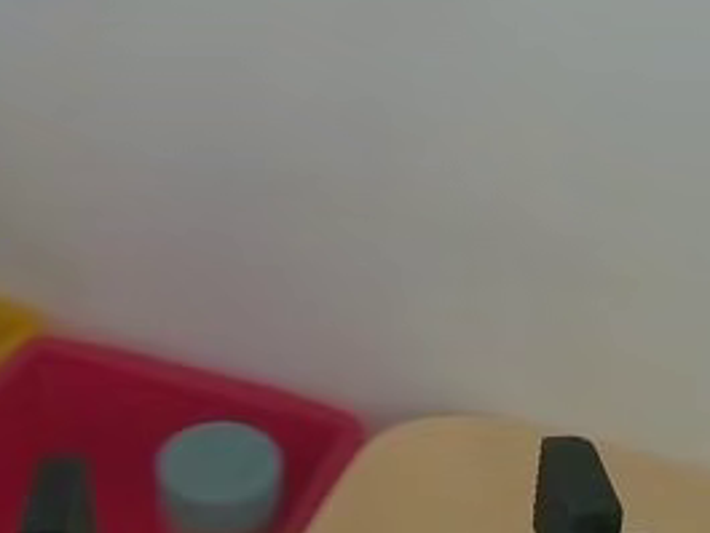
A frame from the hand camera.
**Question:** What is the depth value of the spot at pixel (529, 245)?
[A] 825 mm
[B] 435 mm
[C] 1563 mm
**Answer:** [B]

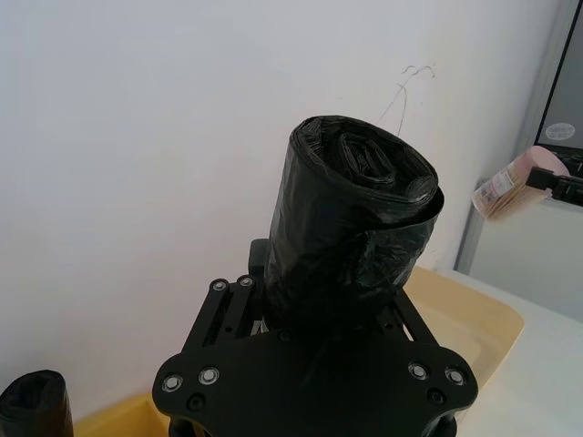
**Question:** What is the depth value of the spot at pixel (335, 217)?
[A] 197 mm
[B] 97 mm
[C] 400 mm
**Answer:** [B]

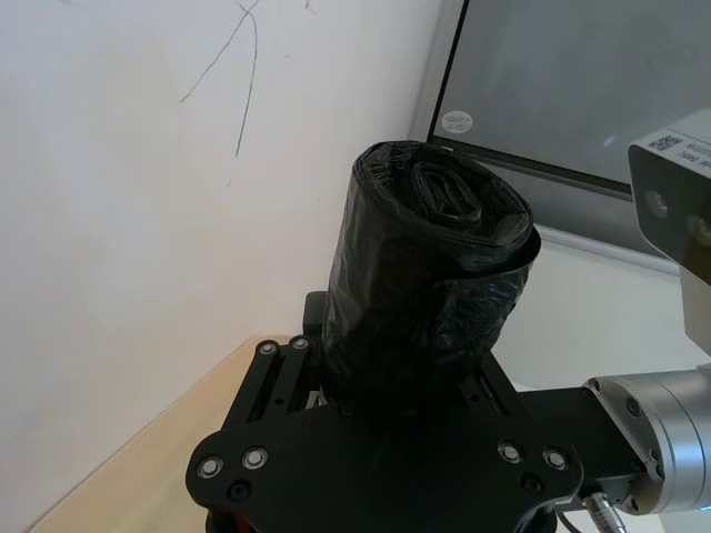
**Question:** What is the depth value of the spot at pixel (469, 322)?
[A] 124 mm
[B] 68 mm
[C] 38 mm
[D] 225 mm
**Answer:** [A]

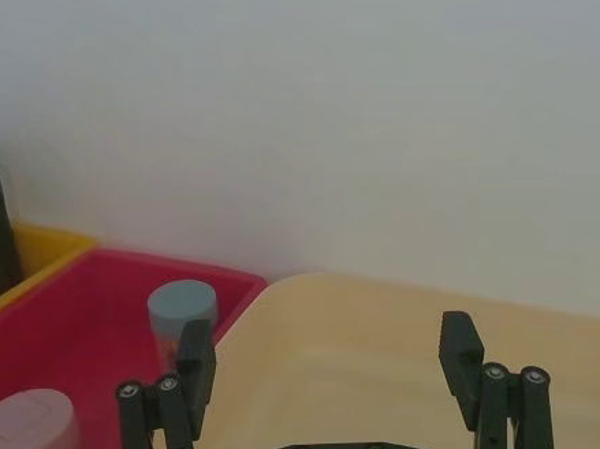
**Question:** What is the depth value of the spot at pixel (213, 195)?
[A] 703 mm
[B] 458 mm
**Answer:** [B]

